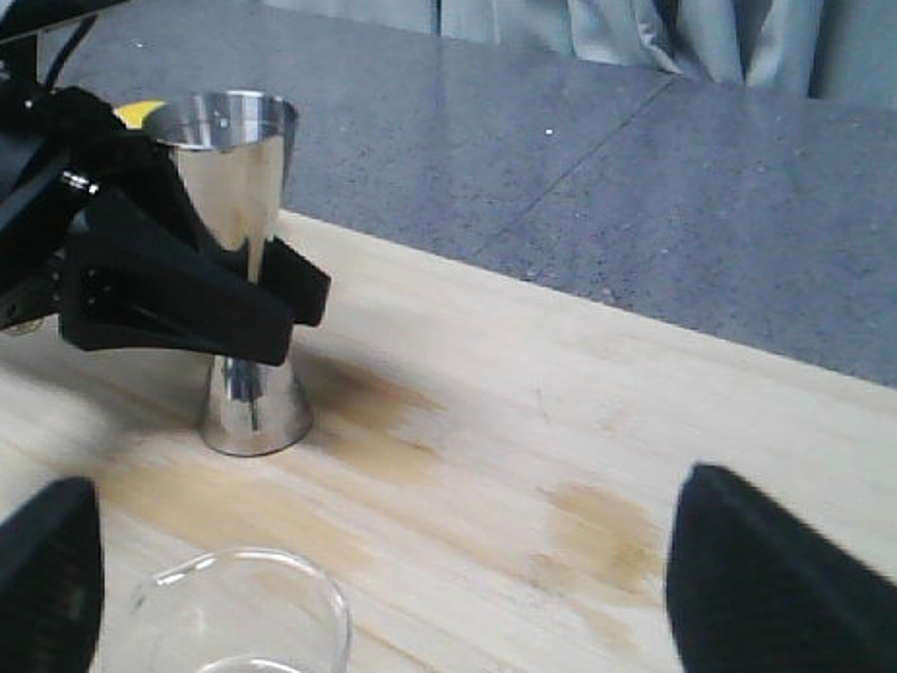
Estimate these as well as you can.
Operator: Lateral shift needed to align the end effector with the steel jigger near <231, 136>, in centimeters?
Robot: left by 5.0 centimeters
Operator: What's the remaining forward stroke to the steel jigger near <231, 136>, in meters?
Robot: roughly 0.197 meters
